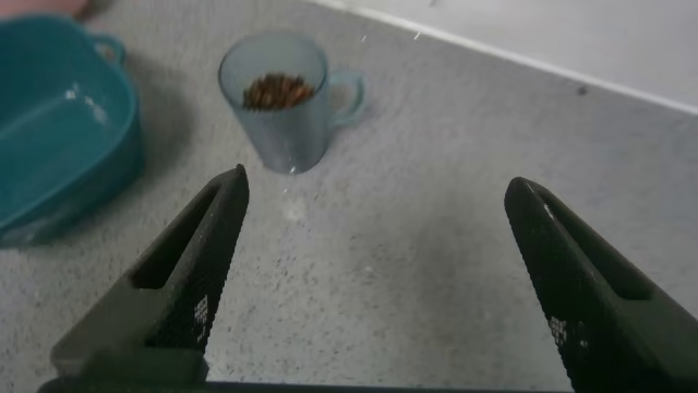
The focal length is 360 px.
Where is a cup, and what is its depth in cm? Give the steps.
Position in the image: (289, 132)
Edges: (248, 135), (322, 50)
Size in the image = √((322 - 248)² + (135 - 50)²) = 113 px
Physical size ≈ 9.2 cm
Depth = focal length · physical size / size in the image = 360 · 9.2 / 113 = 29.3 cm
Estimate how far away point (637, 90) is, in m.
0.401
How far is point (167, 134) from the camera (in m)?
0.376
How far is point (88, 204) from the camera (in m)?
0.310
